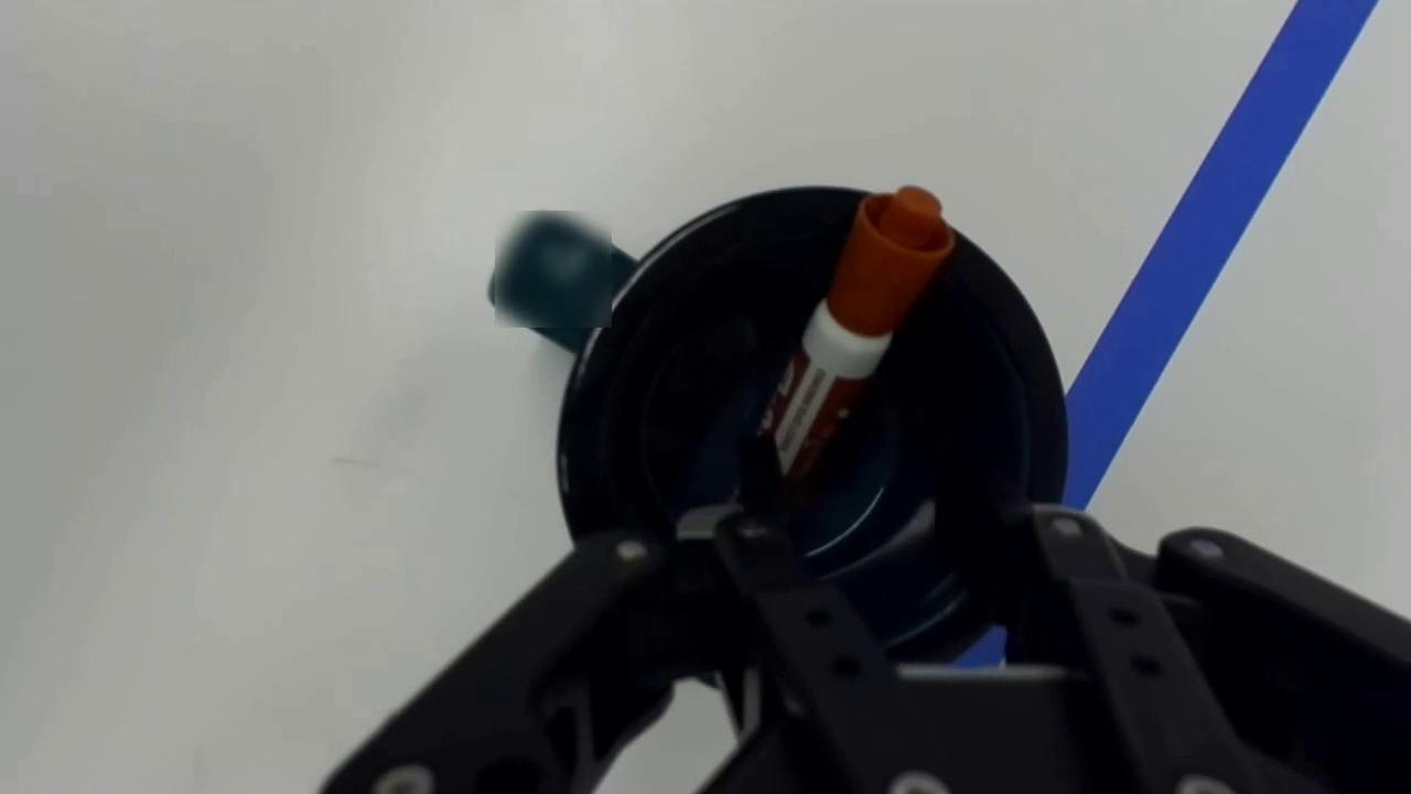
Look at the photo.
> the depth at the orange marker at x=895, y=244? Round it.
Roughly 14 centimeters.
